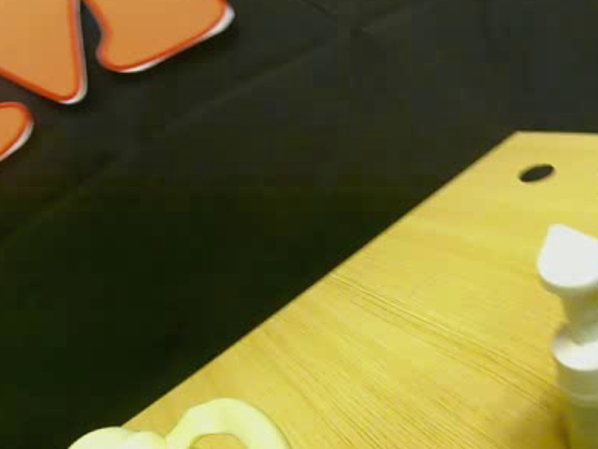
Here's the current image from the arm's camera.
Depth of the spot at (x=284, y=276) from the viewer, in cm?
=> 66.9 cm.
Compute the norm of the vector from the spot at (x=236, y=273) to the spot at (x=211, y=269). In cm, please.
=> 3.5 cm.
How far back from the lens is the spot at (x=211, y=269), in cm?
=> 61.3 cm.
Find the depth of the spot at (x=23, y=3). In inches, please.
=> 17.1 in.
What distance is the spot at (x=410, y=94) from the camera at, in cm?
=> 69.9 cm.
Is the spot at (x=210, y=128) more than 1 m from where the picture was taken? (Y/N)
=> N.
